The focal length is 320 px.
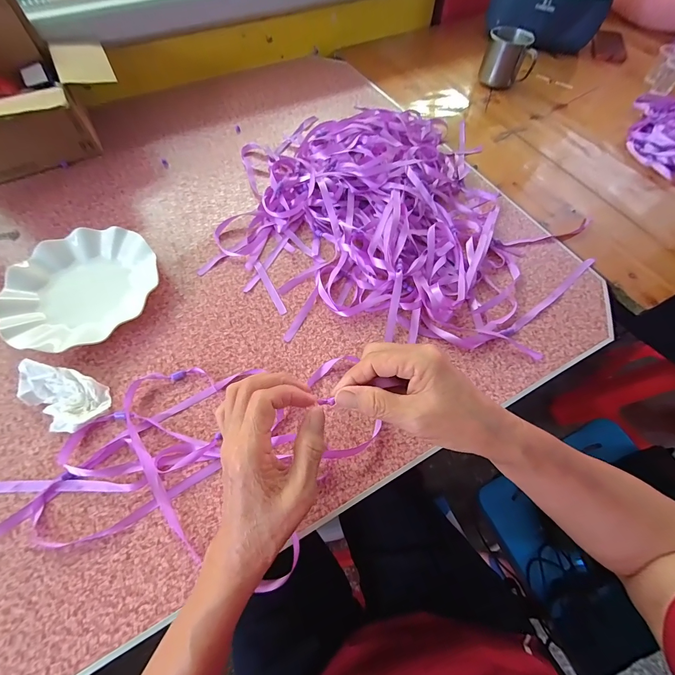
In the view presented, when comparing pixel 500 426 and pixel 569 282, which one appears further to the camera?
pixel 569 282

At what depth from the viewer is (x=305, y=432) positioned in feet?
0.81

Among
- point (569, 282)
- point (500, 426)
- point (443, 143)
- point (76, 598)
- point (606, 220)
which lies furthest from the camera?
point (443, 143)

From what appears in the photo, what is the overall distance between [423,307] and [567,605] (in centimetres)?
55.3

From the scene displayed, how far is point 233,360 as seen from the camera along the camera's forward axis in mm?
388

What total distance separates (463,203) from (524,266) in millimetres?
150

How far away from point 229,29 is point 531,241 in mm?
714

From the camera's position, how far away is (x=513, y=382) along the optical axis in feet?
1.24

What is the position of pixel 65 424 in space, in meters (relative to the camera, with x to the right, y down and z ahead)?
(-0.286, 0.091, 0.340)

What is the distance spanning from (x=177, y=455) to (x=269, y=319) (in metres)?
0.18

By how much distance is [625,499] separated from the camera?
0.874 ft

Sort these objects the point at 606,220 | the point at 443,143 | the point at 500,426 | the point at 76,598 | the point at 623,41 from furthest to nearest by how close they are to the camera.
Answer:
the point at 623,41 → the point at 443,143 → the point at 606,220 → the point at 76,598 → the point at 500,426

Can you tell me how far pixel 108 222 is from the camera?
1.590ft

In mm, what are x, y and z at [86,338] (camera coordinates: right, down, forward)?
(-290, 1, 375)

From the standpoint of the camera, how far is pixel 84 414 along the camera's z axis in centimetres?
34.6

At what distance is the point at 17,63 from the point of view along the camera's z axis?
0.51m

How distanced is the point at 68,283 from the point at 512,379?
571mm

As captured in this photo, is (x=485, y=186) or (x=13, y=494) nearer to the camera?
(x=13, y=494)

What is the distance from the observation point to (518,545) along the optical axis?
582 mm

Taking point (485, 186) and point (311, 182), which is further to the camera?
point (485, 186)

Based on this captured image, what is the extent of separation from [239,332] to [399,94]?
0.64 meters

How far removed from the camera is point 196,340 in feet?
1.31

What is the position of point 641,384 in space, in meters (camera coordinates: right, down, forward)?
(0.749, 0.116, 0.798)
